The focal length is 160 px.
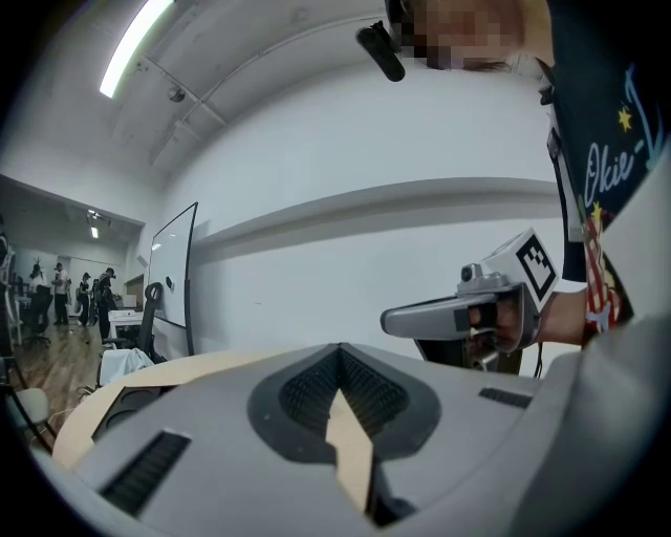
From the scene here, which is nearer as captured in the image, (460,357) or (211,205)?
(460,357)

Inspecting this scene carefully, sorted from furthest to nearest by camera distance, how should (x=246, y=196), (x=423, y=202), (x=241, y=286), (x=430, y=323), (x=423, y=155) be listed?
(x=241, y=286) → (x=246, y=196) → (x=423, y=202) → (x=423, y=155) → (x=430, y=323)

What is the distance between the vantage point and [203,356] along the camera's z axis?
0.59 metres

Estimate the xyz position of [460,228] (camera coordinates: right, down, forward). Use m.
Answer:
(0.609, -0.198, 0.639)

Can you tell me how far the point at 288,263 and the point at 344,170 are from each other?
1.951 feet

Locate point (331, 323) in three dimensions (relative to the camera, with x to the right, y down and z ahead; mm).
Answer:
(-19, 284, 791)

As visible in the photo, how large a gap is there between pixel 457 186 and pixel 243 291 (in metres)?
1.40

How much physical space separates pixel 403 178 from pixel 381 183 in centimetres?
10.0

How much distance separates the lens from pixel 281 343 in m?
0.87

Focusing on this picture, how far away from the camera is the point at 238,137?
3.618 ft

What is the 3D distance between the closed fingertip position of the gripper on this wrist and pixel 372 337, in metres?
0.69

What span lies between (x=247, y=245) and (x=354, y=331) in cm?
91.4

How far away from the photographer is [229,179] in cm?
100.9

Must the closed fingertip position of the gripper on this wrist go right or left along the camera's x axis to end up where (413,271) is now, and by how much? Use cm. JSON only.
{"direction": "right", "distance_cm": 35.9}

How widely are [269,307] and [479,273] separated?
0.99m

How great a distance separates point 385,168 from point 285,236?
26.47 inches

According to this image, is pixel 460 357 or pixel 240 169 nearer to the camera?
pixel 460 357

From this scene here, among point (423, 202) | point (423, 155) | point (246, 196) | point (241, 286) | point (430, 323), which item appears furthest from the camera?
point (241, 286)

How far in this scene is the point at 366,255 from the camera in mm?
779

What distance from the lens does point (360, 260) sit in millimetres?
785

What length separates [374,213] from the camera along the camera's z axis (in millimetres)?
789

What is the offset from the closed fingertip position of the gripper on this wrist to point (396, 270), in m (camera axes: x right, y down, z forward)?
(0.284, -0.047, 0.614)

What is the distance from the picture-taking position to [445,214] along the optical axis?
67.0cm

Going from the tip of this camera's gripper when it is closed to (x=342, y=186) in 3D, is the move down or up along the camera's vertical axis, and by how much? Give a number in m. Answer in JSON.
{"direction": "up", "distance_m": 0.443}

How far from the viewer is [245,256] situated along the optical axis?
1035mm

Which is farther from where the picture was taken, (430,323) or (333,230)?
(333,230)

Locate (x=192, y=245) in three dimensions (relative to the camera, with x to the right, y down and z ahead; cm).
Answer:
(-129.3, -20.7, 113.4)
